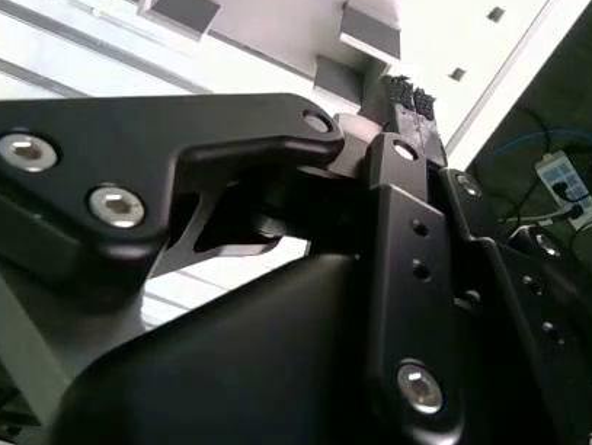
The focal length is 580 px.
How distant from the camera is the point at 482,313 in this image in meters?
0.101

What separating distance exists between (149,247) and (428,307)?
0.130ft

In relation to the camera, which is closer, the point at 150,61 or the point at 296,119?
the point at 296,119

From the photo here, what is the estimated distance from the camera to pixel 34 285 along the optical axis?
77mm

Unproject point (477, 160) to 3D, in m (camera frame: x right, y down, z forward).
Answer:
(0.416, -0.141, 1.289)

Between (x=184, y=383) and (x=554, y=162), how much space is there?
4.405 feet

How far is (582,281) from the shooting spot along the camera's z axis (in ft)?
0.387

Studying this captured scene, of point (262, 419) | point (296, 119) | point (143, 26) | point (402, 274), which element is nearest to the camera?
point (262, 419)

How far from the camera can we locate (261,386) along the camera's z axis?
0.070m

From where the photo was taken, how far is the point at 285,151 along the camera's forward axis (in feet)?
0.361

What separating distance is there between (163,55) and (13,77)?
0.323 feet

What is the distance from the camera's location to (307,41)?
327mm

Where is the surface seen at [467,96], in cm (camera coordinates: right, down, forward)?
(10.4, -7.6, 34.1)

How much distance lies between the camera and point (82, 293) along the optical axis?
0.249 feet

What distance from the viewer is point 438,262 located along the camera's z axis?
95 millimetres

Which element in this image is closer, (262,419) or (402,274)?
(262,419)

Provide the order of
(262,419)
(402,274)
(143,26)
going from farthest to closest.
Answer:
(143,26) → (402,274) → (262,419)

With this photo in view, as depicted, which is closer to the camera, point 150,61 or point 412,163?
point 412,163

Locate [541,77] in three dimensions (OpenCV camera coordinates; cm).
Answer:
(50.9, -30.0, 115.0)

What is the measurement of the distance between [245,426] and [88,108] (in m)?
0.054

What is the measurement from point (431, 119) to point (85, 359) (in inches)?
4.74

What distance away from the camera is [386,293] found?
0.081 m
